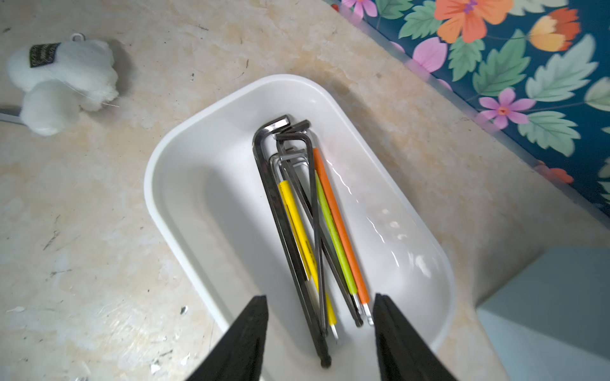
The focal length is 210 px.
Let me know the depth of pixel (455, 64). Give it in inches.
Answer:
11.0 in
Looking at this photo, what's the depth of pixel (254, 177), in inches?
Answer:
9.0 in
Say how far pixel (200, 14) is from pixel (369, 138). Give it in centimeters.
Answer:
24.8 cm
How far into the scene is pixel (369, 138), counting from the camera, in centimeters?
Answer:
26.3 cm
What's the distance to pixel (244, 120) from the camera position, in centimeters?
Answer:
20.6 cm
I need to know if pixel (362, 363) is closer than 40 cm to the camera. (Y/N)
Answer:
Y
